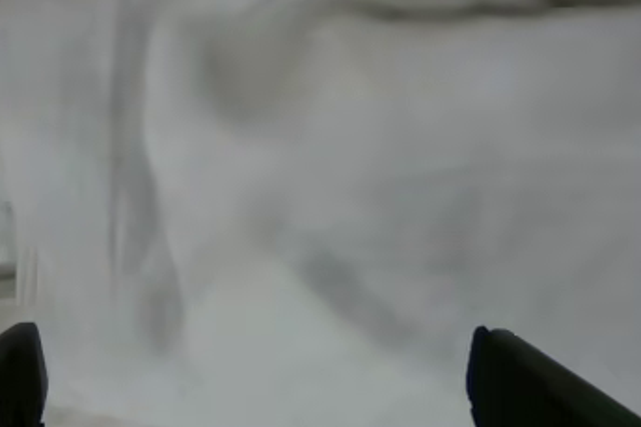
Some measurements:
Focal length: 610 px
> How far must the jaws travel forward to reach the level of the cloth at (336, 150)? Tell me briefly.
Roughly 71 mm ahead of the tips.
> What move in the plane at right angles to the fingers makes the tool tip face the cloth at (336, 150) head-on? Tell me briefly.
Roughly 17 mm right and 1 mm up.
